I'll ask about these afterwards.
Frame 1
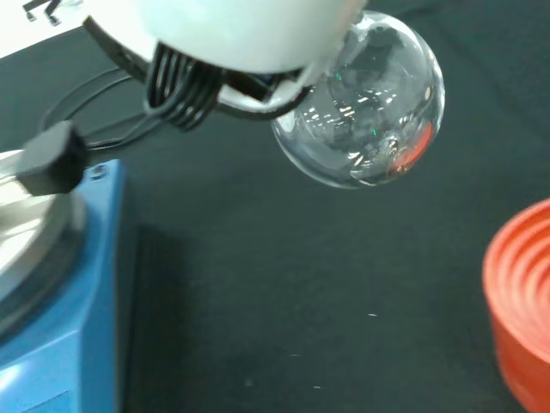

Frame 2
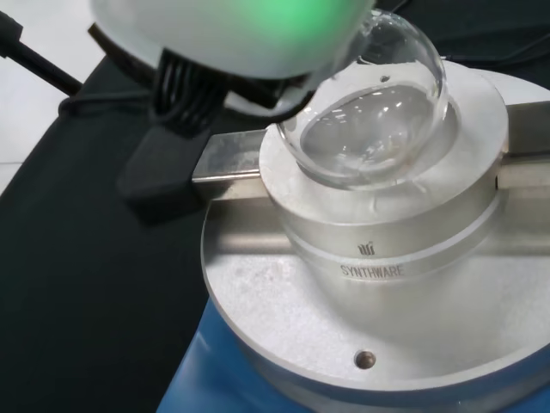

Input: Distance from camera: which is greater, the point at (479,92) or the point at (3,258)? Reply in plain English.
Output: Of the point at (479,92) and the point at (3,258), the one farther from the camera is the point at (3,258).
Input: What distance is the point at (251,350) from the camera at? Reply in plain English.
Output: The point at (251,350) has a depth from the camera of 16.3 cm.
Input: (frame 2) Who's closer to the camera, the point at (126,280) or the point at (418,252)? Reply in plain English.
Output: Between the point at (126,280) and the point at (418,252), the one more in the foreground is the point at (418,252).
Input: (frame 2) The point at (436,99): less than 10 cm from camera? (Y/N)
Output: N.
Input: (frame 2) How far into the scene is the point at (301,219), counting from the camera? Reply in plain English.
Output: From where the picture was taken, the point at (301,219) is about 15.4 cm away.
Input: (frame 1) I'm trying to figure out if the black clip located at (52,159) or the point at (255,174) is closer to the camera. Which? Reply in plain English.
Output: Between the black clip located at (52,159) and the point at (255,174), the lens is nearest to the black clip located at (52,159).
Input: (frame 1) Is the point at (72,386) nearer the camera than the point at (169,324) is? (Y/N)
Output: Y.
